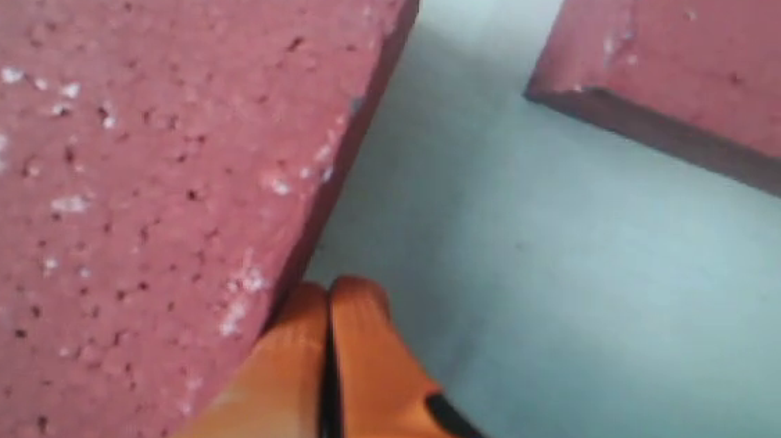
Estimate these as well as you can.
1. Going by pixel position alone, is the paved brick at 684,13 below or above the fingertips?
above
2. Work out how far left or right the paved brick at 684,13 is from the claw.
right by 5.4 centimetres
